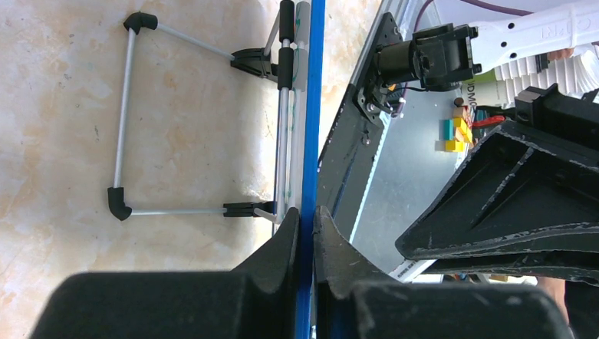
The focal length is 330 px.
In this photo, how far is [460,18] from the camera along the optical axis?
74.9 cm

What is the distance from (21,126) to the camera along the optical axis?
208 mm

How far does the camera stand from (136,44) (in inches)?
10.19

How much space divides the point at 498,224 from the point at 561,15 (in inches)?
14.80

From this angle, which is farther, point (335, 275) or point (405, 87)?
point (405, 87)

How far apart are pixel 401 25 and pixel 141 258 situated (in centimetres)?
58.3

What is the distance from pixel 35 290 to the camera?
215 mm

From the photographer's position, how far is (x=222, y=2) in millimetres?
319

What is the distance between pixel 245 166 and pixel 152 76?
121 millimetres

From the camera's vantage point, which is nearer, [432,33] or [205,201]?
[205,201]

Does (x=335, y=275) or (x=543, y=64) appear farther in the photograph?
(x=543, y=64)

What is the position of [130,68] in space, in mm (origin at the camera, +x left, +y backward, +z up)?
(129, -256, 77)

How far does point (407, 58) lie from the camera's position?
1.594ft

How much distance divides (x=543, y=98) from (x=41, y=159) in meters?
0.29

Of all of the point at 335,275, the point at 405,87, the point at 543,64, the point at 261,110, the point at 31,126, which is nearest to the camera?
the point at 335,275

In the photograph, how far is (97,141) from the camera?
0.24 meters

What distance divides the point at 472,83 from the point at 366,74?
0.55 metres

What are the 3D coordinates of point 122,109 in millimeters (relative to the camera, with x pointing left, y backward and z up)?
(134, -252, 45)

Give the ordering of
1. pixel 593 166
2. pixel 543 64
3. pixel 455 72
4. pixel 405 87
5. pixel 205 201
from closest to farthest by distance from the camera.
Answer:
1. pixel 593 166
2. pixel 205 201
3. pixel 455 72
4. pixel 405 87
5. pixel 543 64

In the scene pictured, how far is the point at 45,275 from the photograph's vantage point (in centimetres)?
21.9

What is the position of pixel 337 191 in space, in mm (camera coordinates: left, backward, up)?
(-53, -469, -31)

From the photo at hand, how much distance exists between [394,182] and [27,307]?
52.7 centimetres

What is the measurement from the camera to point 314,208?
0.448ft
